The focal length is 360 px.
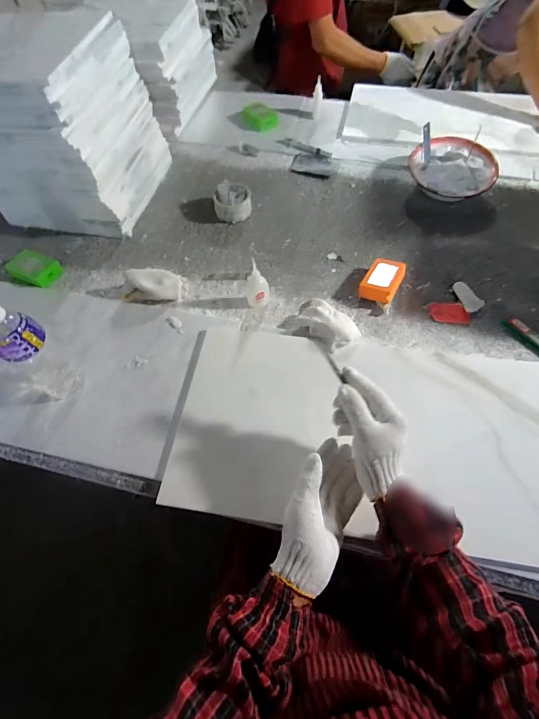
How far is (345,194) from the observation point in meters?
0.861

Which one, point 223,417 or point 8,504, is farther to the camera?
point 8,504

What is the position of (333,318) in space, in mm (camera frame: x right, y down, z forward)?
(111, -70, 622)

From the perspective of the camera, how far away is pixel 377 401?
0.437 meters

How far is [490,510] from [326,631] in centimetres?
29.6

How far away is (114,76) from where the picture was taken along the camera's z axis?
0.733 meters

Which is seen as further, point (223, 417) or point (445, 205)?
point (445, 205)

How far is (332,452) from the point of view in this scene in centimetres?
45.5

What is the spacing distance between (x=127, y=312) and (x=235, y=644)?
1.825 ft

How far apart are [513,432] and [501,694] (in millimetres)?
333

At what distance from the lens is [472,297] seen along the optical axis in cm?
67.4

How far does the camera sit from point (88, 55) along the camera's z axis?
66.0 cm

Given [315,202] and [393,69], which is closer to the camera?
[315,202]

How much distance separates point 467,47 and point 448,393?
1188 mm

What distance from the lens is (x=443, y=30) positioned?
170.8 centimetres

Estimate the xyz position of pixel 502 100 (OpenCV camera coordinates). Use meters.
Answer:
(0.705, -0.781, 1.082)

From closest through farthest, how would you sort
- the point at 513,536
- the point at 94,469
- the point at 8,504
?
the point at 513,536 → the point at 94,469 → the point at 8,504

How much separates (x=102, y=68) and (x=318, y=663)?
108.0 centimetres

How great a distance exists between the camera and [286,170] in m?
0.926

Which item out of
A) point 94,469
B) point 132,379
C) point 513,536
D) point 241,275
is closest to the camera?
point 513,536

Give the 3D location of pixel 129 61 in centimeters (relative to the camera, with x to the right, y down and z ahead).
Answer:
(-30.2, -64.1, 77.1)

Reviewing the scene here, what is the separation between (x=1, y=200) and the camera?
2.559 feet

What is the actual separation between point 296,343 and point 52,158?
57.3 cm
